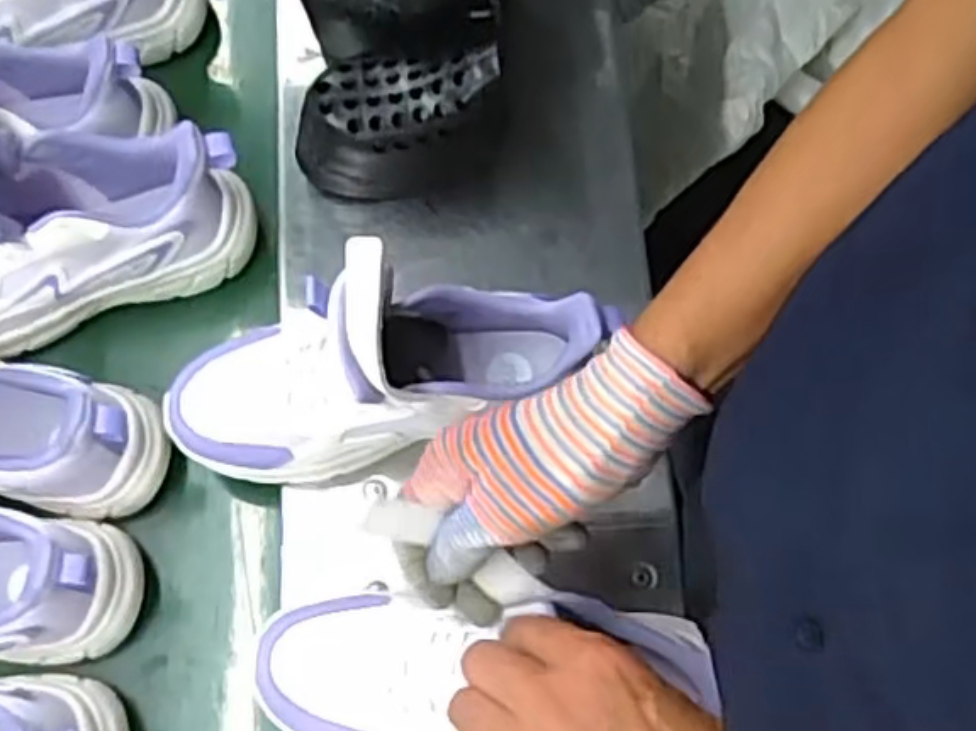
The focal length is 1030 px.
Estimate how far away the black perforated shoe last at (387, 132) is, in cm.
63.2
